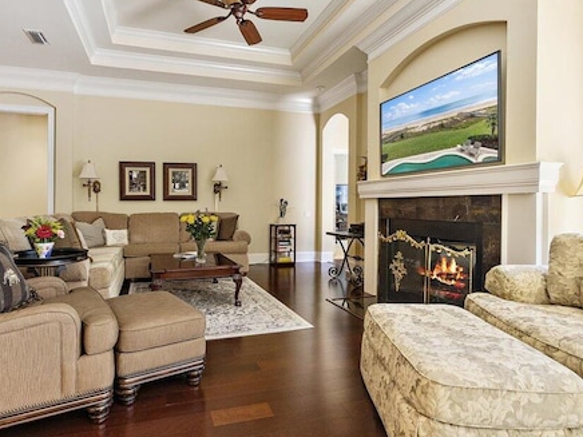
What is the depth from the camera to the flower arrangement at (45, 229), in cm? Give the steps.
Edges: (21, 229), (63, 226)
Real span across the line of sight: about 33.8 cm
Span in the image = sqrt((63 - 21)^2 + (229 - 226)^2) = 42 px
Focal length: about 370 px
Distance from the camera = focal length * real span / span in the image = 370 * 33.8 / 42 = 297.8 cm
